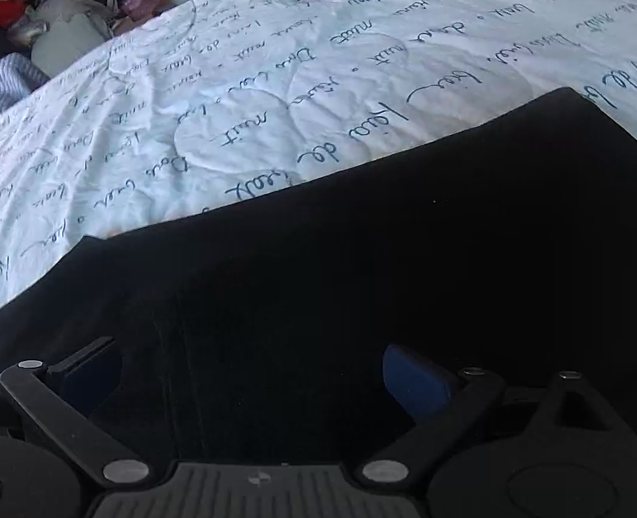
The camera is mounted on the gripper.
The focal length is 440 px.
Seen from the camera, which is farther off, the surface at x=362, y=82 or the surface at x=406, y=198?
Of the two, the surface at x=362, y=82 and the surface at x=406, y=198, the farther is the surface at x=362, y=82.
Find the distance between the surface at x=457, y=174 and the surface at x=362, y=82.
A straight line from the surface at x=457, y=174 to the surface at x=362, y=82 would be 0.130 m long.
Can you tell how far the surface at x=26, y=126 is from the camera?
From the viewpoint of this photo, the surface at x=26, y=126 is 0.462 m away.
Which one is less deep in the scene, the surface at x=457, y=174 or the surface at x=543, y=72?
Comparing the surface at x=457, y=174 with the surface at x=543, y=72, the nearer to the camera is the surface at x=457, y=174.
How long would a straight line from the surface at x=141, y=363 to the surface at x=26, y=126 be?
The direct distance between the surface at x=141, y=363 and the surface at x=26, y=126 works out to 0.465 m.
Which sits in front relative to the camera, the surface at x=316, y=83 or the surface at x=141, y=363?
Between the surface at x=141, y=363 and the surface at x=316, y=83, the nearer to the camera turns out to be the surface at x=141, y=363.
